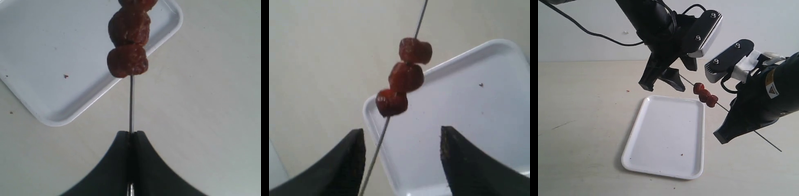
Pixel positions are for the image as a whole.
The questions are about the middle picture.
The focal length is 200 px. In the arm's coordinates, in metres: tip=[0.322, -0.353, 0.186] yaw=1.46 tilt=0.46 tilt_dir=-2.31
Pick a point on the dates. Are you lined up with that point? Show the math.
Dates: pixel (406, 75)
Spot straight below the gripper: (449, 98)
Gap right in the image ~ -0.012 m
Gap up in the image ~ 0.038 m
Image right, in the arm's axes = (cos(yaw), sin(yaw)) = (cos(1.46), sin(1.46)) = (0.111, 0.994)
Image up, in the arm's axes = (-sin(yaw), cos(yaw)) = (-0.994, 0.111)
Move = gap right * image right + gap up * image up = -0.012 * (0.111, 0.994) + 0.038 * (-0.994, 0.111) = (-0.039, -0.008) m
New position = tip + move = (0.322, -0.353) + (-0.039, -0.008) = (0.283, -0.361) m
Length of the move = sqrt((-0.039)**2 + (-0.008)**2) = 0.040 m
Lined up (within 0.02 m)? 0.040 >= 0.02, so no
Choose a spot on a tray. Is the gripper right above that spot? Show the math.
Tray: pixel (473, 122)
Spot straight below the gripper: (449, 98)
Gap right in the image ~ 0.035 m
Gap up in the image ~ -0.033 m
Image right, in the arm's axes = (cos(yaw), sin(yaw)) = (cos(1.46), sin(1.46)) = (0.111, 0.994)
Image up, in the arm's axes = (-sin(yaw), cos(yaw)) = (-0.994, 0.111)
Move = gap right * image right + gap up * image up = 0.035 * (0.111, 0.994) + (-0.033) * (-0.994, 0.111) = (0.037, 0.031) m
New position = tip + move = (0.322, -0.353) + (0.037, 0.031) = (0.359, -0.322) m
Length of the move = sqrt(0.037**2 + 0.031**2) = 0.048 m
Lined up (within 0.02 m)? 0.048 >= 0.02, so no
